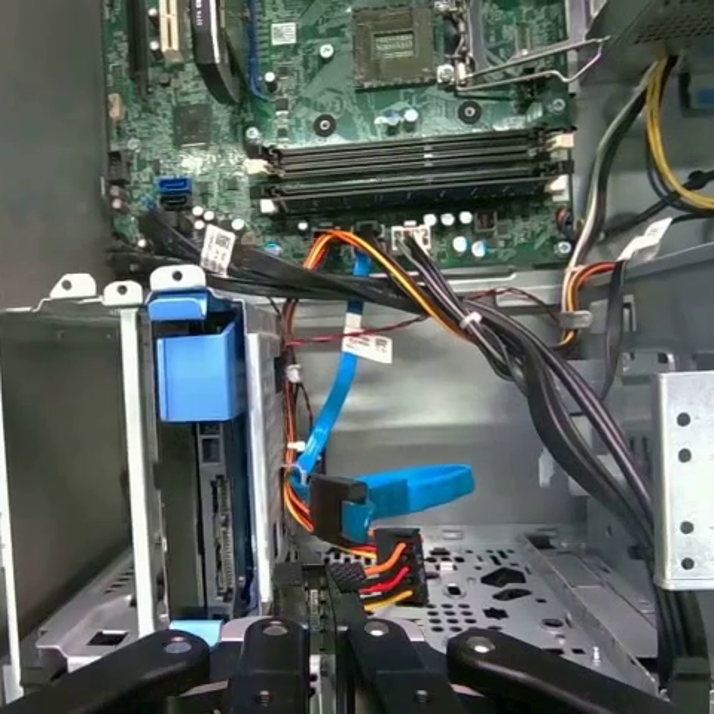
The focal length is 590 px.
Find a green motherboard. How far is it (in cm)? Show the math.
Pixel: (348, 103)
Endpoints: (109, 133), (554, 133)
Size in pixels = 554 - 109 = 445 px
Actual size ≈ 23.4 cm
Depth = focal length · actual size / size in pixels = 590 · 23.4 / 445 = 31.0 cm
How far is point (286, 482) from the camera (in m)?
0.251
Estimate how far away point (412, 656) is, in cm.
10.3
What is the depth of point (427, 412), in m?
0.330
